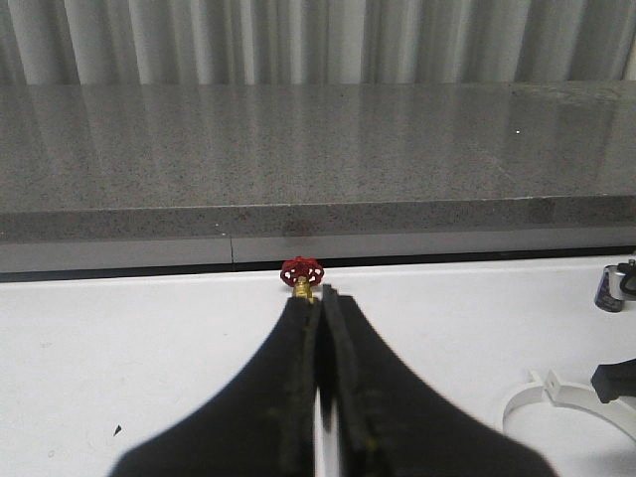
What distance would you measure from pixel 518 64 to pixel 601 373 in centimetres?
98.2

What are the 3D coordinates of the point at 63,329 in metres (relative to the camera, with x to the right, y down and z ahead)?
(-0.274, 0.121, 0.527)

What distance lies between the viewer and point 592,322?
534mm

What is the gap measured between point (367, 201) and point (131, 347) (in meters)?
0.30

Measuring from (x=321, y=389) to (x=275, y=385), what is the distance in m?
0.03

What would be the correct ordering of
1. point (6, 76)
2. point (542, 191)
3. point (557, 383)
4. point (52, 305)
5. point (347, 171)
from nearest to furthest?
point (557, 383), point (52, 305), point (542, 191), point (347, 171), point (6, 76)

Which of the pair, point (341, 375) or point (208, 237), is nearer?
point (341, 375)

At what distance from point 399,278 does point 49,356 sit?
15.55 inches

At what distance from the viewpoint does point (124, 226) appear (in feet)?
1.90

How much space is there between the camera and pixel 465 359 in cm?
49.0

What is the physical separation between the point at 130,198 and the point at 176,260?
9.4 cm

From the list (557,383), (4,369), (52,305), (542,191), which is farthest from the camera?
(542,191)

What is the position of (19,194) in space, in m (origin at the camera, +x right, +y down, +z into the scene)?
(-0.368, -0.027, 0.604)

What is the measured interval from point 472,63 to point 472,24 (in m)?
0.09

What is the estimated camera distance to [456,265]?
63.5 centimetres

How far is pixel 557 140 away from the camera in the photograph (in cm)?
77.4

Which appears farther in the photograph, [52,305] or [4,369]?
[52,305]

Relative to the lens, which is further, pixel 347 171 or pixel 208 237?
pixel 347 171

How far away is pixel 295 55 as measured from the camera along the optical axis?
3.559ft

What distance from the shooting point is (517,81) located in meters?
1.18

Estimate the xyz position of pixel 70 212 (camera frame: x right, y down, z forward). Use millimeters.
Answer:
(-286, -5, 565)

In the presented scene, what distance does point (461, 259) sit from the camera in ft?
2.10

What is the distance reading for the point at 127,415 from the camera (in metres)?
0.43
